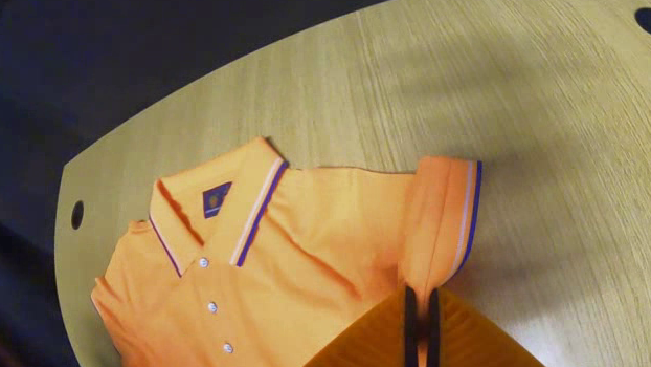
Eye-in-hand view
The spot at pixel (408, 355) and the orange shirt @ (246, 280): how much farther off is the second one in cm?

approximately 15.4 cm

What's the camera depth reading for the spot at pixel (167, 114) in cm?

approximately 39.8 cm

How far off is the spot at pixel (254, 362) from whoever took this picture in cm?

approximately 22.1 cm

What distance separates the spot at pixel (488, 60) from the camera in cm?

approximately 23.3 cm

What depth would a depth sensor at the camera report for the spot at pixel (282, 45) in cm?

approximately 34.8 cm

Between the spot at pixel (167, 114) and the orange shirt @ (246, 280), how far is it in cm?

approximately 27.4 cm

